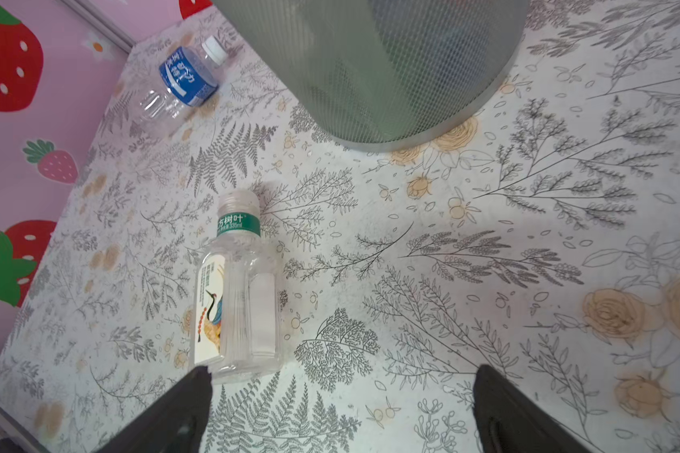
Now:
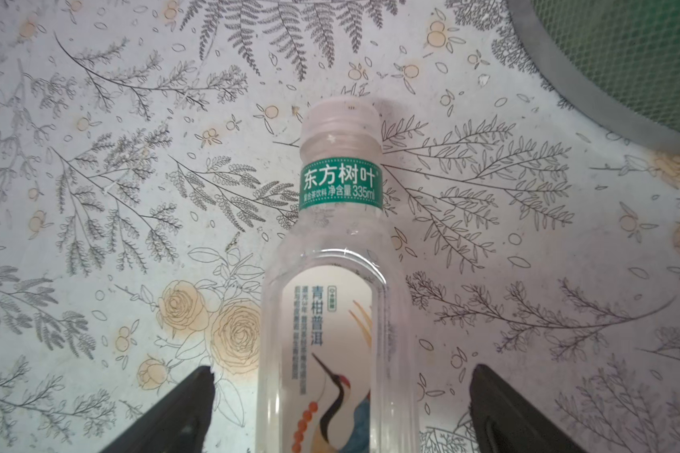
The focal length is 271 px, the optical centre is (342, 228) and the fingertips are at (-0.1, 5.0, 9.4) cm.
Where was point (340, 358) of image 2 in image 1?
[213, 287]
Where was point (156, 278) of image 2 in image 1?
[180, 308]
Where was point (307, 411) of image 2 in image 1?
[203, 311]
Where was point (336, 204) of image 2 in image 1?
[222, 233]
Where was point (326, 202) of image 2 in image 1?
[220, 234]
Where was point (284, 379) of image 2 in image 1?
[197, 303]
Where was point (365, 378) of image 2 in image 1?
[221, 292]
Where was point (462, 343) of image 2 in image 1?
[314, 288]
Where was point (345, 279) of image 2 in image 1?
[216, 258]
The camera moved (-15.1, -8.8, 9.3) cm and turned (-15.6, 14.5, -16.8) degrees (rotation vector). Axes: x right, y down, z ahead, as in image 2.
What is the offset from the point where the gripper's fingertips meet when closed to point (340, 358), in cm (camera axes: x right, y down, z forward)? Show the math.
Same point in image 1: (213, 287)
Lens distortion: small
Without the rotation = (213, 287) rotated by (15.6, -14.5, 16.8) degrees = (113, 159)
Parallax in x = 113 - 340 = -227 px
Pixels from centre = 113 - 342 = -229 px
Depth = (focal length * move right - pixels from centre * move ahead) / parallax = (271 * (-15.1) - (-229) * 9.3) / (-227) = (-4092.1 - (-2129.7)) / (-227) = -1962.4 / (-227) = 8.6 cm
Right of the camera: about -0.1 cm
Down from the camera: about 3.9 cm
Offset = (right, down, depth) - fingertips = (-0.1, 3.9, 8.6) - (-0.1, 5.0, 9.4) = (0.0, -1.1, -0.8) cm
If I closed now, would that point be between the fingertips? maybe
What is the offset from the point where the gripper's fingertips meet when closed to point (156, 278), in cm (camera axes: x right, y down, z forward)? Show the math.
Same point in image 1: (180, 308)
Lens distortion: small
Without the rotation = (180, 308) rotated by (15.6, -14.5, 16.8) degrees = (64, 171)
Parallax in y = 171 - 278 = -107 px
Pixels from centre = 171 - 228 = -57 px
Depth = (focal length * move down - pixels from centre * move ahead) / parallax = (271 * (-8.8) - (-57) * 9.3) / (-107) = (-2384.8 - (-530.1)) / (-107) = -1854.7 / (-107) = 17.3 cm
Right of the camera: about -11.9 cm
Down from the camera: about 3.0 cm
Offset = (right, down, depth) - fingertips = (-11.9, 3.0, 17.3) - (-0.1, 5.0, 9.4) = (-11.8, -2.0, 7.9) cm
If I closed now, would that point be between the fingertips? no
